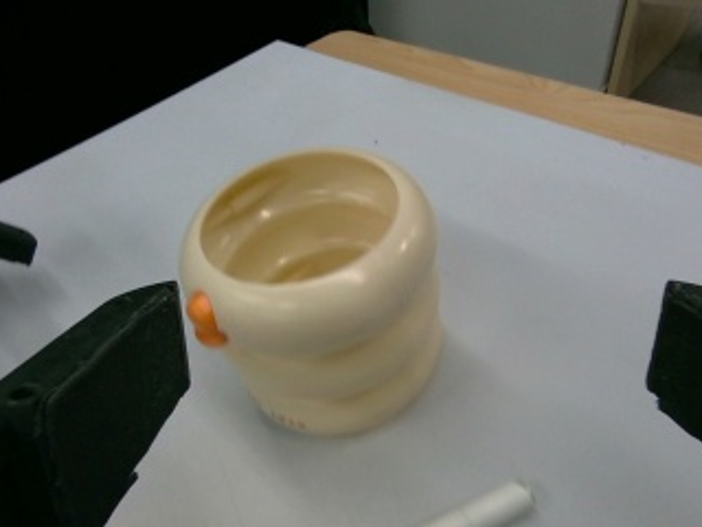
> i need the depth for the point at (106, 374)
Around 6.8 centimeters.
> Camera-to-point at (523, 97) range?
Roughly 43.4 centimeters from the viewpoint.
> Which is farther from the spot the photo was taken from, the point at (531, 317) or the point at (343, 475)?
It would be the point at (531, 317).
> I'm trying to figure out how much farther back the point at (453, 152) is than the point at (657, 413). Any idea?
Looks like 15.6 centimeters.
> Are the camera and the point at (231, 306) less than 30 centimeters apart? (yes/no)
yes
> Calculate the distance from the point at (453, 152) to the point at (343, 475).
Somewhere around 24.6 centimeters.
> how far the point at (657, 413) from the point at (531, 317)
roughly 7.1 centimeters
